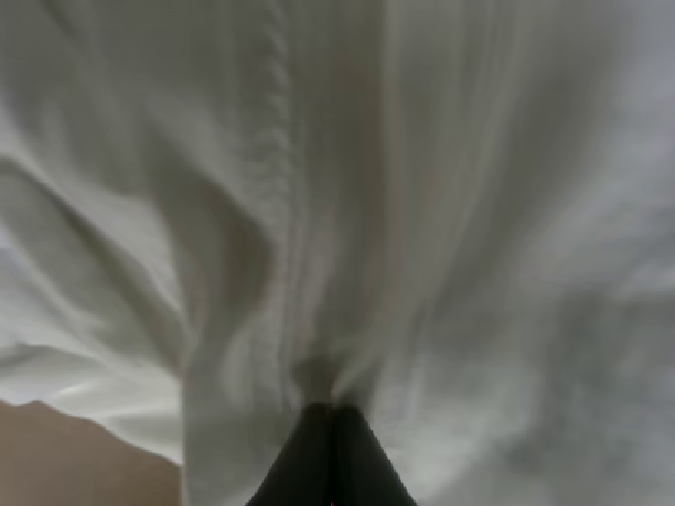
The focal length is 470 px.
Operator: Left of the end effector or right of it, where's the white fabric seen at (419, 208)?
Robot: right
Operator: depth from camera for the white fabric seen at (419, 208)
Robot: about 9.2 cm
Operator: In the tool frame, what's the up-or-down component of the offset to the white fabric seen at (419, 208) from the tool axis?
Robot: up: 4.1 cm
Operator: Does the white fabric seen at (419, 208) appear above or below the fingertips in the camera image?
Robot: above
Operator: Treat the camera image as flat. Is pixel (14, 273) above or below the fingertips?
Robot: above
